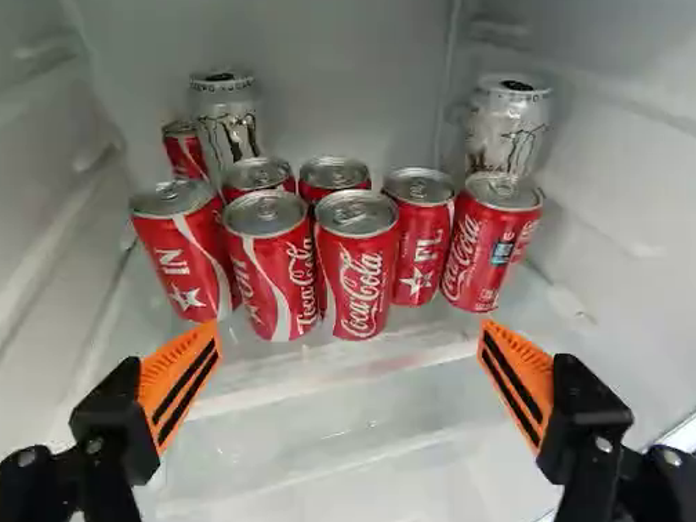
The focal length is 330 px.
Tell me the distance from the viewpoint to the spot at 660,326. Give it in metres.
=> Close to 0.221 metres.
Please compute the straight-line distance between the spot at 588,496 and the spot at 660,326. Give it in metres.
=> About 0.197 metres.
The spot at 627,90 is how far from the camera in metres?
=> The depth is 0.211 metres.
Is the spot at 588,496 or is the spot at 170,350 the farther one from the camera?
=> The farther one is the spot at 170,350.
